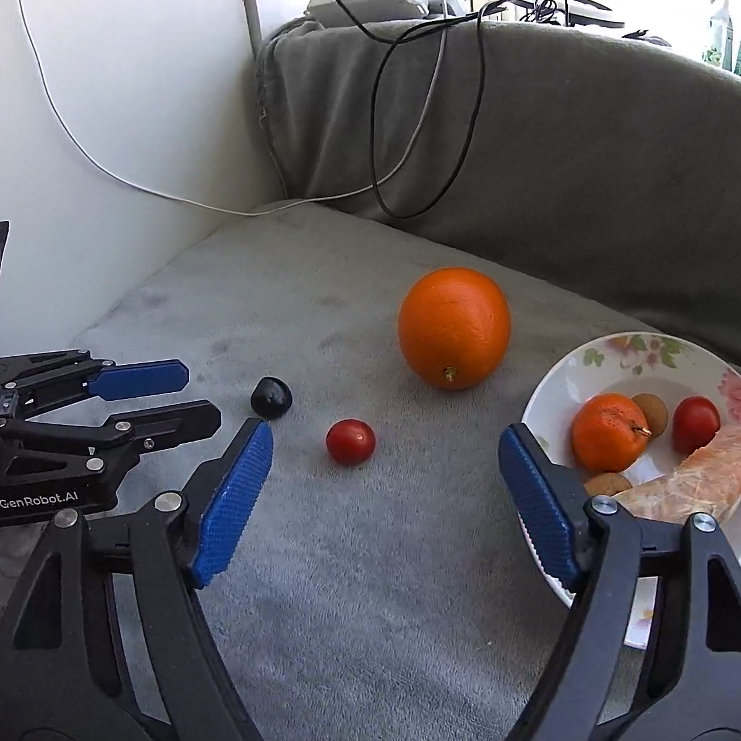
[request] Looking at this image, is the red tomato at column 350, row 440 too wide for a gripper whose fingers open to 1 cm? Write 1 for yes and 0 for no.
[reply] 1
[request] Toward which side of the frame must the red tomato at column 350, row 440 be moved to get to the plate at column 670, row 368? Say left or right.
[reply] Right.
